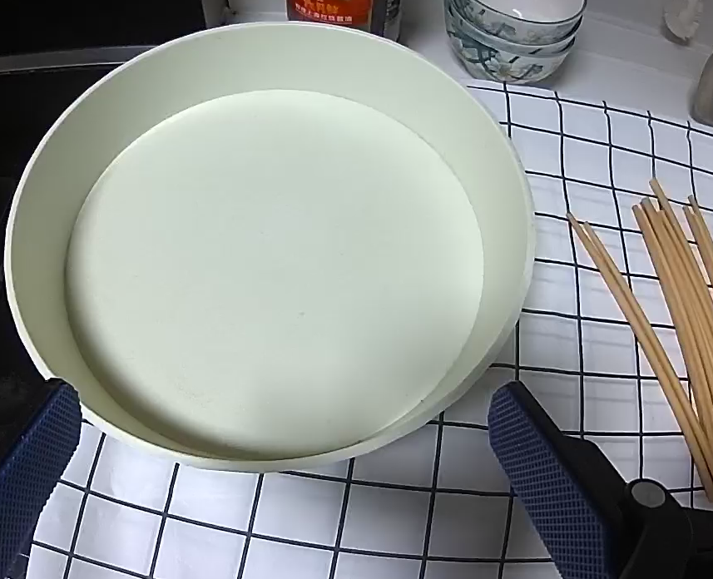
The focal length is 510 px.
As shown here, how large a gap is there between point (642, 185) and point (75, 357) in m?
0.435

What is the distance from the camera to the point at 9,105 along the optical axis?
0.382 metres

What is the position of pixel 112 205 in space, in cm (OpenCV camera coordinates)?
(-16.0, -5.4, 30.6)

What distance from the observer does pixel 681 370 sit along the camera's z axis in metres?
0.310

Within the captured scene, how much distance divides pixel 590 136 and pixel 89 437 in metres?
0.424

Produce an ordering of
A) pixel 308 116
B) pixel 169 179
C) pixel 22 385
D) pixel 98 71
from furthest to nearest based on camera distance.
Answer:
1. pixel 98 71
2. pixel 308 116
3. pixel 169 179
4. pixel 22 385

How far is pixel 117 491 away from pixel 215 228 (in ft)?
0.554

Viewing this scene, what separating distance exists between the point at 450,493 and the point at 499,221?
156 millimetres

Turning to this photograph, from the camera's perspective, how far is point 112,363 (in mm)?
261

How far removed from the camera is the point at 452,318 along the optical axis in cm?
29.1

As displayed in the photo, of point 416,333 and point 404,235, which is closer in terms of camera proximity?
point 416,333

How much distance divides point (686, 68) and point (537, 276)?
364mm

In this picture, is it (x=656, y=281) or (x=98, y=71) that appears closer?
(x=656, y=281)

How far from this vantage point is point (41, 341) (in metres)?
0.216

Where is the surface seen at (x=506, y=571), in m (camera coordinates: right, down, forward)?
(0.088, 0.158, 0.247)

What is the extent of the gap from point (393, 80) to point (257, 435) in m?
0.244

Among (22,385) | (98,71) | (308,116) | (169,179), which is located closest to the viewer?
(22,385)

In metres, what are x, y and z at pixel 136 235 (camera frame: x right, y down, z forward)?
(-0.137, -0.032, 0.298)

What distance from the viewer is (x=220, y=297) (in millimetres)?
285

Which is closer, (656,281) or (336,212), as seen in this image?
(336,212)

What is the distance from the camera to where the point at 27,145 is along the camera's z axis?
1.175ft

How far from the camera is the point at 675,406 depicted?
0.968ft

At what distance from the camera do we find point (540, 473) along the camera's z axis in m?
0.091
